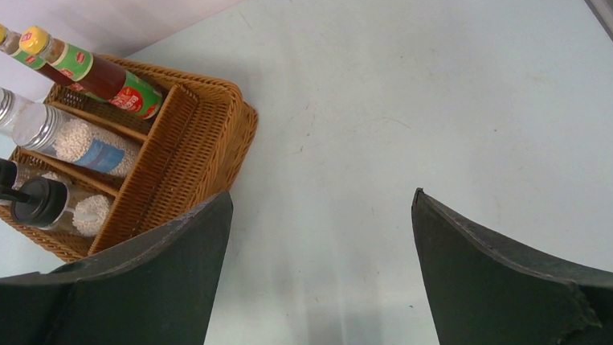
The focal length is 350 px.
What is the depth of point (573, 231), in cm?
32.6
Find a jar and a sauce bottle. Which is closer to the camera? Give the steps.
Jar: pixel (50, 133), depth ≈ 40.7 cm
Sauce bottle: pixel (100, 75), depth ≈ 45.4 cm
Comparison: 40.7 < 45.4
Answer: jar
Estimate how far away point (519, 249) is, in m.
0.088
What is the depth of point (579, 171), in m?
0.340
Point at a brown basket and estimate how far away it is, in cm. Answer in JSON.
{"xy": [197, 139], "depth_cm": 51.3}
